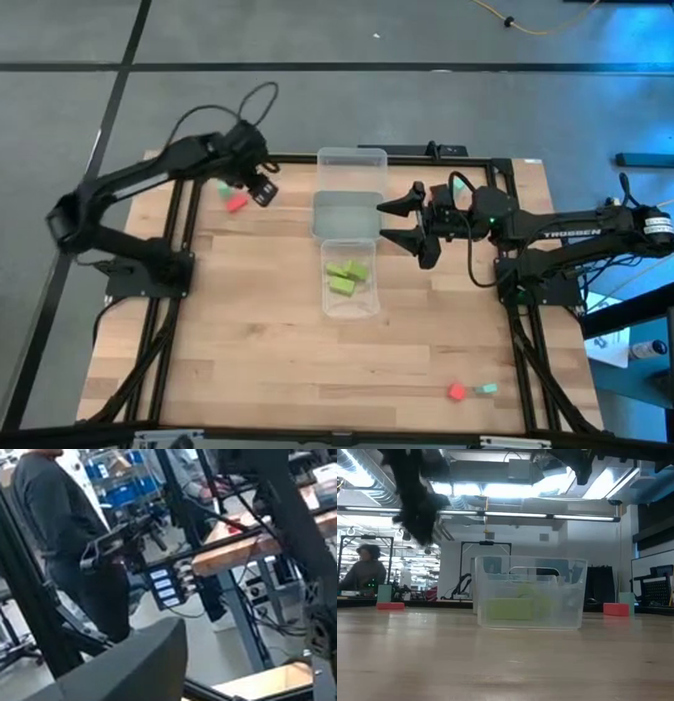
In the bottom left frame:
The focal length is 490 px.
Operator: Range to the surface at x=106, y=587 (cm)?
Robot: The surface at x=106, y=587 sits about 251.6 cm away.
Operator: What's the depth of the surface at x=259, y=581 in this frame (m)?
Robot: That's 2.955 m.
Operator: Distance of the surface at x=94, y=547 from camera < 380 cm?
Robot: Yes
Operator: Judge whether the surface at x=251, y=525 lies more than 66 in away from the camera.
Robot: Yes
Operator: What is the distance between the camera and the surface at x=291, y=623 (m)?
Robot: The camera is 2.611 m from the surface at x=291, y=623.
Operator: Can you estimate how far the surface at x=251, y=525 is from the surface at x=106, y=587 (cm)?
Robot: That's roughly 81.2 cm.
